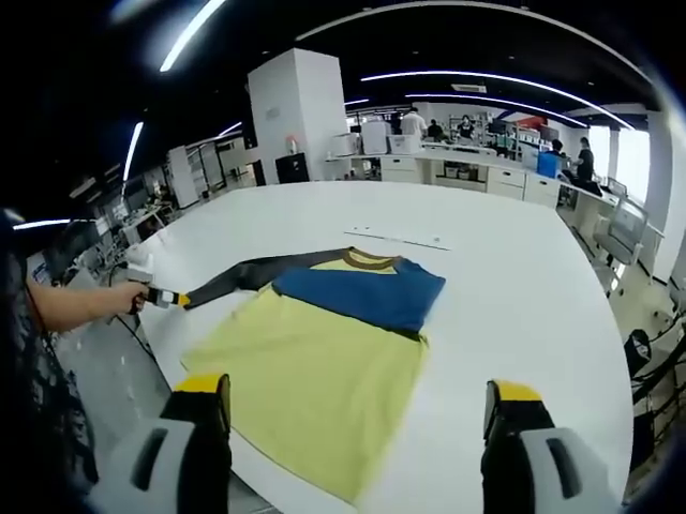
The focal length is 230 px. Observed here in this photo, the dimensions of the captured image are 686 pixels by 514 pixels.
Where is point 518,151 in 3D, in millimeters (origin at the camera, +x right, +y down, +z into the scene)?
(3686, -2770, 3503)

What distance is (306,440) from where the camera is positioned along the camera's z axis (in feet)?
0.667

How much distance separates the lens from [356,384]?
0.858ft

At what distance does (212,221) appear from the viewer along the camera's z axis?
98.7 cm

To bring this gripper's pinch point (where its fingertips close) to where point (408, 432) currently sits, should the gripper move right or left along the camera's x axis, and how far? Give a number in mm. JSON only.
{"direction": "right", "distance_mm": 50}

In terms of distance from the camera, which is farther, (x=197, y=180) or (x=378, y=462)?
(x=197, y=180)

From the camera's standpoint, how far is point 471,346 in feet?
0.931

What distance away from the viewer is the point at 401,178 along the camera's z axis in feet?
7.290

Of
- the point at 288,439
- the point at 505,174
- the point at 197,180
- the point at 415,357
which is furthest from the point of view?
the point at 197,180

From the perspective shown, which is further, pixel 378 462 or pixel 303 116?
pixel 303 116

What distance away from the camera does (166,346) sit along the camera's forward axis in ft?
1.073

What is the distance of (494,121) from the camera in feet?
11.942

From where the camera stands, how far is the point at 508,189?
5.688 feet

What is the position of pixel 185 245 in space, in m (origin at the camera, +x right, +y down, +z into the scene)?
(-0.720, -0.125, 0.771)

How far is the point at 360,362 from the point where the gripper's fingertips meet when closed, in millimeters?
173

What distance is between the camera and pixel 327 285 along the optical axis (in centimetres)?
42.8

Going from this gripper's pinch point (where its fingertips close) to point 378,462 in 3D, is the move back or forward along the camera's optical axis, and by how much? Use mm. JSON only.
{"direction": "forward", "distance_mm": 48}

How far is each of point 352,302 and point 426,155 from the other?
88.84 inches

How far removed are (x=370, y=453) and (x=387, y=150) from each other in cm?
255.5

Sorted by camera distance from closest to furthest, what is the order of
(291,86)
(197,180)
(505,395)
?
(505,395) → (291,86) → (197,180)

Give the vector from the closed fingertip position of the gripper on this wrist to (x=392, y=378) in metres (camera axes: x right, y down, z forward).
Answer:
(0.038, 0.076, 0.135)

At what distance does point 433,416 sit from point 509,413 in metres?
0.185

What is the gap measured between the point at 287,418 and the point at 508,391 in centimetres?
24.5

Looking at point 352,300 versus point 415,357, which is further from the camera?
point 352,300

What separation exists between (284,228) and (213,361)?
513 millimetres

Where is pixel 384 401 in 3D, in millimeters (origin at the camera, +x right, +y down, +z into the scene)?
(36, 151, 238)

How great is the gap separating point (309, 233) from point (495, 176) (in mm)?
2044
